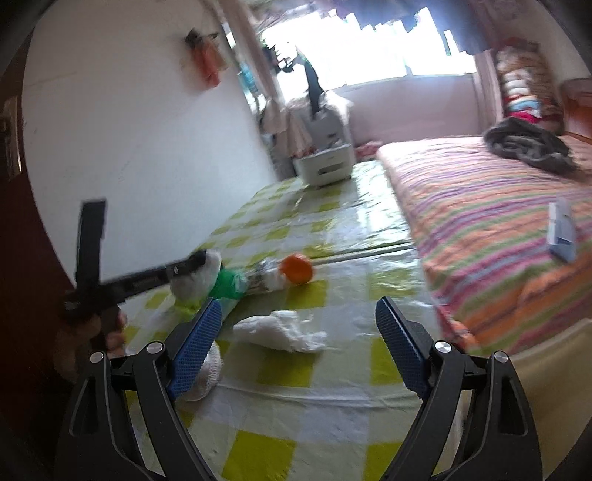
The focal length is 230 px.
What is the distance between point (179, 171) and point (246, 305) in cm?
75.3

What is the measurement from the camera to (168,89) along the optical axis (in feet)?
2.386

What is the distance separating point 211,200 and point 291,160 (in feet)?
4.102

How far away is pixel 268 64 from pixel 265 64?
5.2 centimetres

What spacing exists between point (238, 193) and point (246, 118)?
0.607 meters

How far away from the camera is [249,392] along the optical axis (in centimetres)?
18.6

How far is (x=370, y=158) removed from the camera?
202.0 cm

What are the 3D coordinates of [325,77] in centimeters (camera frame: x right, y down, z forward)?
(31.0, -186.2, 207.6)

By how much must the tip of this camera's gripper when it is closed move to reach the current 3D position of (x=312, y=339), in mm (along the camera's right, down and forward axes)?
(15, 68, 99)

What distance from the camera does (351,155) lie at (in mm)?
731

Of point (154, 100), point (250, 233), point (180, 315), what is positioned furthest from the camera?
point (154, 100)

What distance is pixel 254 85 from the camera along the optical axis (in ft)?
4.658

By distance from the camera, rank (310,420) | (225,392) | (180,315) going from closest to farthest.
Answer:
(310,420) < (225,392) < (180,315)

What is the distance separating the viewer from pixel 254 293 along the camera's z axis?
0.326m

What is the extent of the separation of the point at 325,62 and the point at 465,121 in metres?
1.753

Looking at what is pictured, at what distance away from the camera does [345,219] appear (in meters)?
0.480

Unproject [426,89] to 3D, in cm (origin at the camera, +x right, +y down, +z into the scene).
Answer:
(143.7, -170.7, 180.5)

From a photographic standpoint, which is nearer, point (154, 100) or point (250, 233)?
point (250, 233)

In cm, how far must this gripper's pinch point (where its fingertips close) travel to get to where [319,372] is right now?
10.9

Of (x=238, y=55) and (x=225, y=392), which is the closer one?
(x=225, y=392)

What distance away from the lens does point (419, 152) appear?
2.832ft

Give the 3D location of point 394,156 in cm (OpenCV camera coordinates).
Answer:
(46.0, -41.0, 96.2)

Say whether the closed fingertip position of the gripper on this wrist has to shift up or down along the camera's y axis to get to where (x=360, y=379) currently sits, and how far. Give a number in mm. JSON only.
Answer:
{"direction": "down", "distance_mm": 85}

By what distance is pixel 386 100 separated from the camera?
6.628ft

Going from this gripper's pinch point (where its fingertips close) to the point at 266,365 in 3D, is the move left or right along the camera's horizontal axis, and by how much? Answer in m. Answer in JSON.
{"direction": "left", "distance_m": 0.034}

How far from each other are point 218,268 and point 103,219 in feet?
0.517

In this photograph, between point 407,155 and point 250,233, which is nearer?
point 250,233
